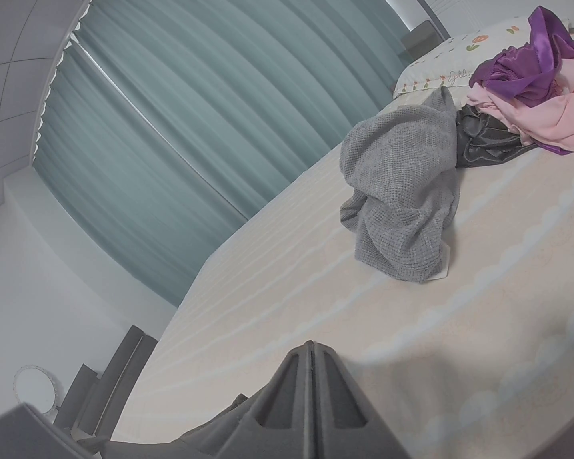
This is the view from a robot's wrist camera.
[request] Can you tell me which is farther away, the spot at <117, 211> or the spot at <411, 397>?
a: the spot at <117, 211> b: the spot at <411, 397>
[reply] a: the spot at <117, 211>
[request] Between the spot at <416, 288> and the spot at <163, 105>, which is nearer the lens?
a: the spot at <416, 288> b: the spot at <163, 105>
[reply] a: the spot at <416, 288>
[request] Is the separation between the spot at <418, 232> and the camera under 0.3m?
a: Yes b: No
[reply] a: Yes
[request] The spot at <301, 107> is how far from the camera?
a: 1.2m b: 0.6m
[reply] a: 1.2m
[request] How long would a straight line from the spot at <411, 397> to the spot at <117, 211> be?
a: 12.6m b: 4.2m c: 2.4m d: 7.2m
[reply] c: 2.4m
